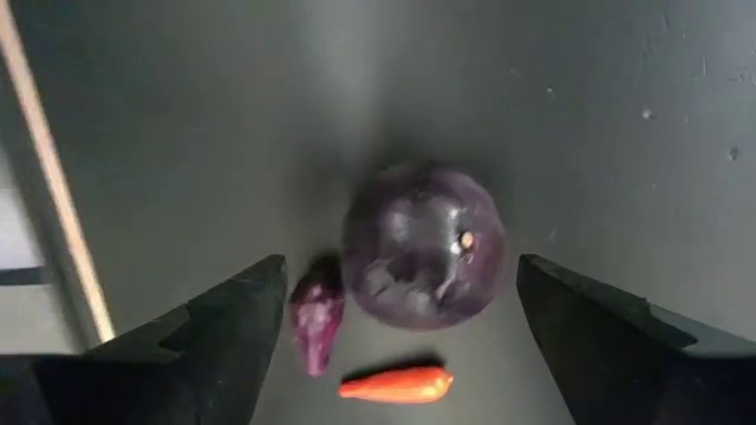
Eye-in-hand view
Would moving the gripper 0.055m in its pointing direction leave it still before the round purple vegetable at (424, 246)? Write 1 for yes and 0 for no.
0
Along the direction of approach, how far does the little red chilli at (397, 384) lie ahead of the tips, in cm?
5.2cm or so.
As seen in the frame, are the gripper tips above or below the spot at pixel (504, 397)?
In the frame, the gripper tips are above the spot at pixel (504, 397).
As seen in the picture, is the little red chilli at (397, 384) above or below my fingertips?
In the picture, the little red chilli at (397, 384) is below the fingertips.
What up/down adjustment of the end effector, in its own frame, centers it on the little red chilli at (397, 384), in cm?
You'd move 9.3cm down.
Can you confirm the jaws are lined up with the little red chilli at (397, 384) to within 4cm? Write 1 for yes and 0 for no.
0
